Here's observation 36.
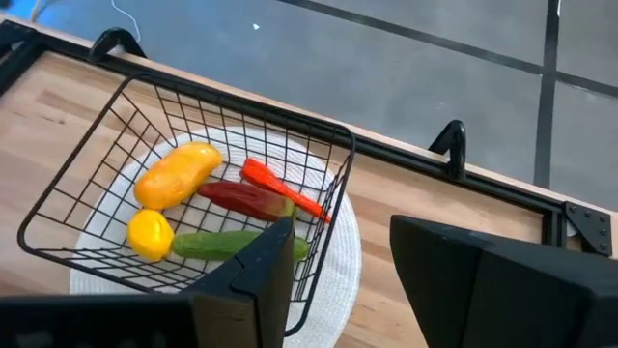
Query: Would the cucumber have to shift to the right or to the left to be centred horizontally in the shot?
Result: right
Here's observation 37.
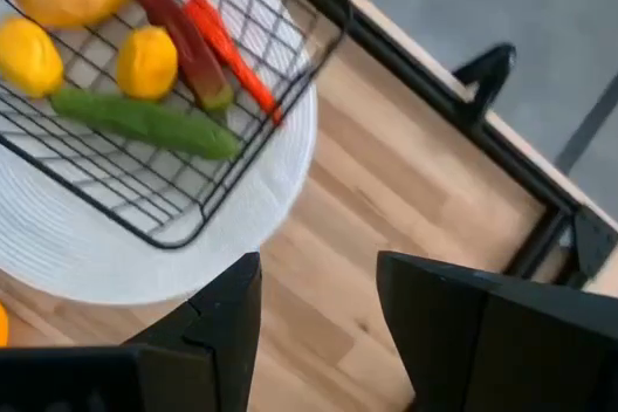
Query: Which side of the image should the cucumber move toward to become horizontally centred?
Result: right
